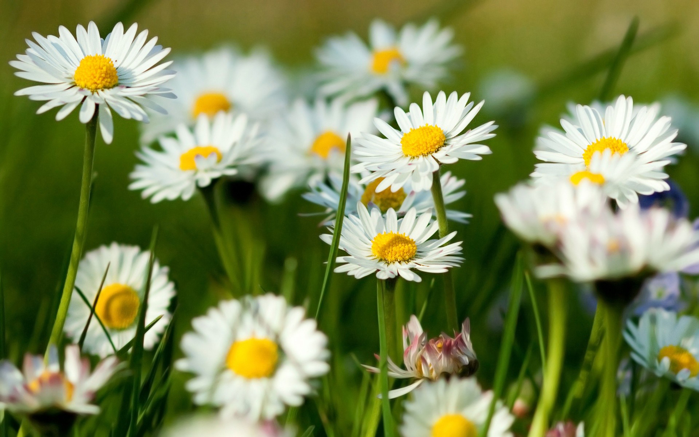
[request] width of the daisy flower head located at (96, 73)?
[reply] 2.7 centimetres
